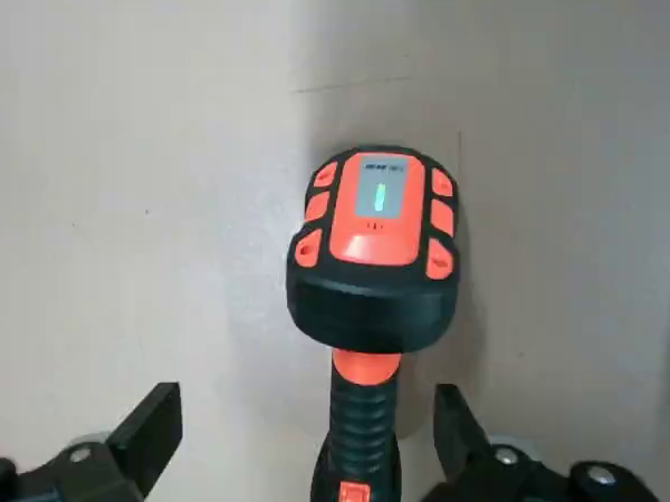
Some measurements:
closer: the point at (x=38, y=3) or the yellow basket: No yellow basket in this image.
